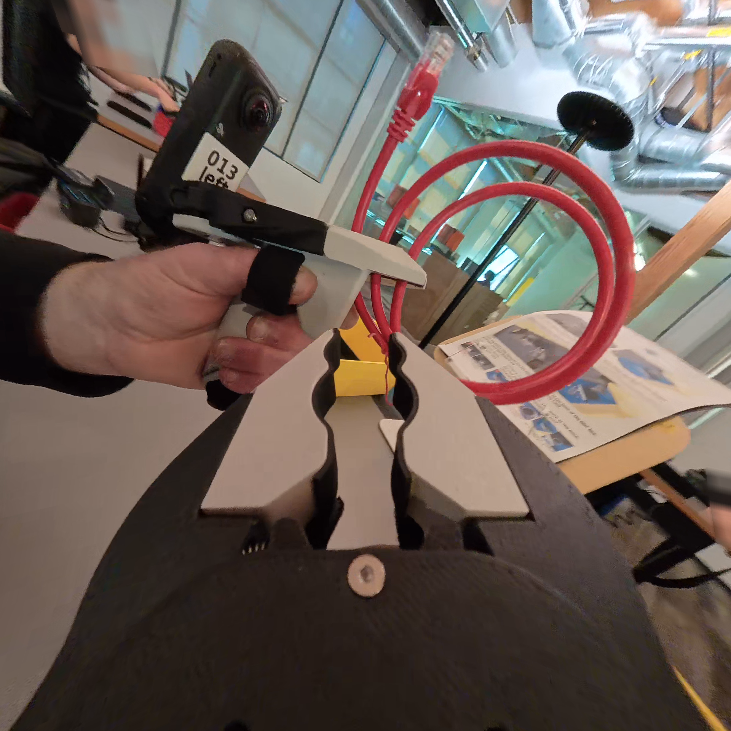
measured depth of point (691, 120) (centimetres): 271.4
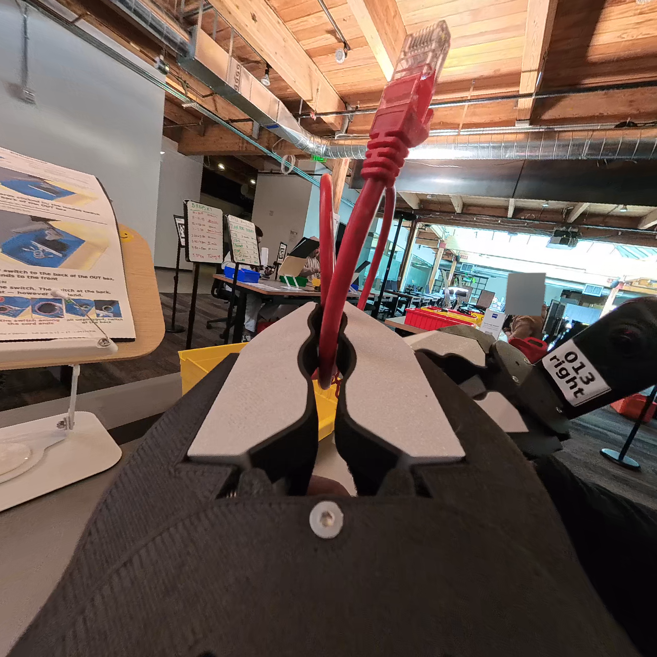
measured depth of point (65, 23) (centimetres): 279.6
